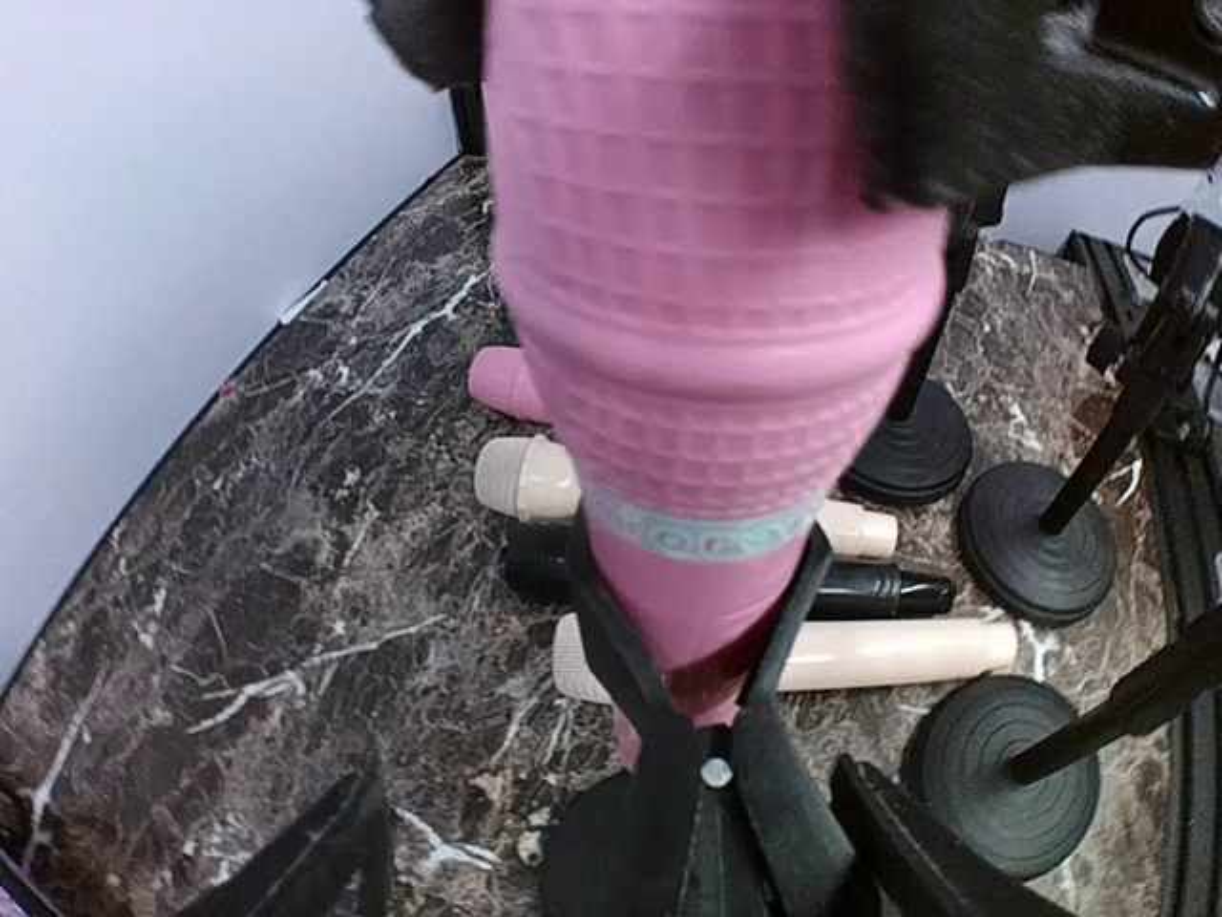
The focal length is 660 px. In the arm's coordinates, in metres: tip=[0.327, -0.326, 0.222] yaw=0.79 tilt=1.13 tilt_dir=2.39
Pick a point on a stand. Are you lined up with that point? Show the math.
Stand: at (1003, 765)
Going straight down, the gripper lands at: (611, 808)
Gap right in the image ~ 0.176 m
Gap up in the image ~ 0.032 m
Image right, in the arm's axes = (cos(yaw), sin(yaw)) = (cos(0.79), sin(0.79)) = (0.704, 0.710)
Image up, in the arm's axes = (-sin(yaw), cos(yaw)) = (-0.710, 0.704)
Move = gap right * image right + gap up * image up = 0.176 * (0.704, 0.710) + 0.032 * (-0.710, 0.704) = (0.101, 0.147) m
Goal = tip + move = (0.327, -0.326) + (0.101, 0.147) = (0.428, -0.179) m
Distance to move = sqrt(0.101**2 + 0.147**2) = 0.178 m
Lined up (within 0.02 m)? 0.178 >= 0.02, so no
